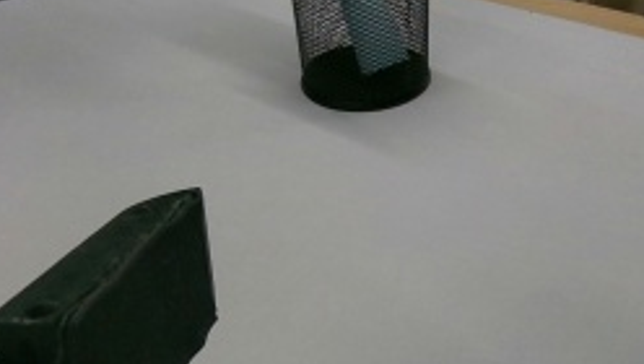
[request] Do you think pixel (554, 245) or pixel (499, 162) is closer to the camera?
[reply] pixel (554, 245)
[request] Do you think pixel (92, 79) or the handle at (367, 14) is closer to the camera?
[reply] handle at (367, 14)
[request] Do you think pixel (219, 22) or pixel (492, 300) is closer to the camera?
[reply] pixel (492, 300)
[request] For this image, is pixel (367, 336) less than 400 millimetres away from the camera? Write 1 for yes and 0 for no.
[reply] 1
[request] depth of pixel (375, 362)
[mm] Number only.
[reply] 195
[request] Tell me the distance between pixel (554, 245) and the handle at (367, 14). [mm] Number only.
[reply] 154
